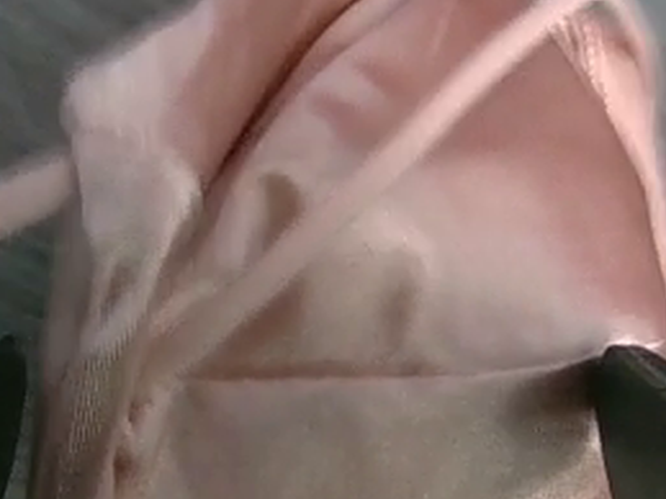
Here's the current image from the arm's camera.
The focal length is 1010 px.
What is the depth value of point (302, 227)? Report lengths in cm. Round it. Roughly 13 cm.
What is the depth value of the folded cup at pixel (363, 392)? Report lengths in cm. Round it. Roughly 14 cm.
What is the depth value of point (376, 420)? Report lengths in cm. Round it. Roughly 14 cm.
